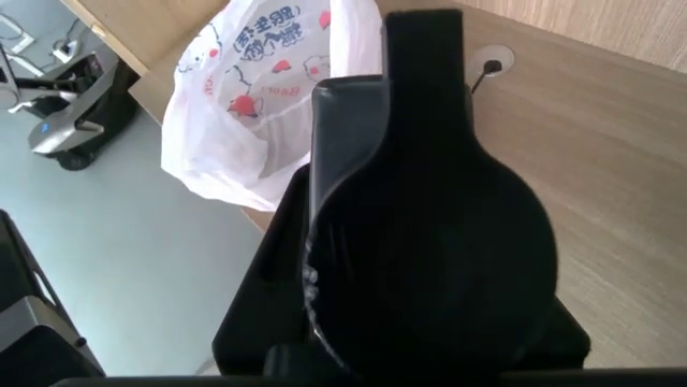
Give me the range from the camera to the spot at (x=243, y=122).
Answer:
Depth: 572 mm.
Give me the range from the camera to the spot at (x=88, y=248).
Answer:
Depth: 1507 mm.
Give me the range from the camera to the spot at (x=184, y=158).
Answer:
Depth: 460 mm.
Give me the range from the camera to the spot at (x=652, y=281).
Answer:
Depth: 334 mm.
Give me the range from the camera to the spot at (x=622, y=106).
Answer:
Depth: 419 mm.
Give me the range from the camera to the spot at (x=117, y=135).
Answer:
Depth: 1794 mm.
